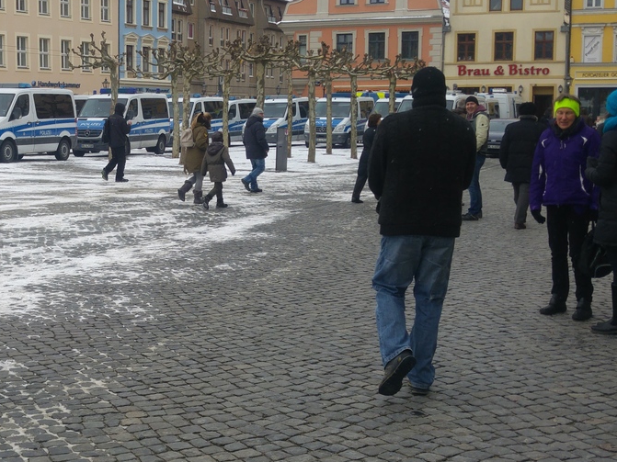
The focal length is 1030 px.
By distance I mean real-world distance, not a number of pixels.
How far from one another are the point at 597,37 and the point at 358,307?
55565 millimetres

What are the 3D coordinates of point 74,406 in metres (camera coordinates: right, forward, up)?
(-1.32, 5.75, -1.00)

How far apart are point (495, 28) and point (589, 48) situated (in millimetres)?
5456

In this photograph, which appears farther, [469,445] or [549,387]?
[549,387]

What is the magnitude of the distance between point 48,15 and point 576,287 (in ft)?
187

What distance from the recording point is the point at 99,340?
741 cm

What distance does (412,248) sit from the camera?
244 inches

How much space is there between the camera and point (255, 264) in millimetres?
11409

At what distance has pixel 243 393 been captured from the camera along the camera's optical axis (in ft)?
20.3

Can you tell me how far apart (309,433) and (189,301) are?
3.75 m

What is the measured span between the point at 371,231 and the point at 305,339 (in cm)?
741

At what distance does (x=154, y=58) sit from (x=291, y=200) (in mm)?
54258

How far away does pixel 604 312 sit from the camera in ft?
29.9

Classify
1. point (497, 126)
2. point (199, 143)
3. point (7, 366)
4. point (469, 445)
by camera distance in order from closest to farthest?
point (469, 445) < point (7, 366) < point (199, 143) < point (497, 126)

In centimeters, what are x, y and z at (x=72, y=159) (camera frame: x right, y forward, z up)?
(-769, 3293, 234)

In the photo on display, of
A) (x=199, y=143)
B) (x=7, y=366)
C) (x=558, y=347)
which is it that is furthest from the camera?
(x=199, y=143)

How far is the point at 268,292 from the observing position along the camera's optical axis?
31.8 feet

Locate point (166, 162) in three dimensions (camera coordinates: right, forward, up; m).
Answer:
(-4.47, 32.23, 2.18)

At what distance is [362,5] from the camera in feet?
212

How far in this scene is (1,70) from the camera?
5848cm

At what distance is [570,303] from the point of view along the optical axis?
963cm

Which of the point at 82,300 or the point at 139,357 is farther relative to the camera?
the point at 82,300

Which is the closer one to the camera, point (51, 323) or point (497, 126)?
point (51, 323)
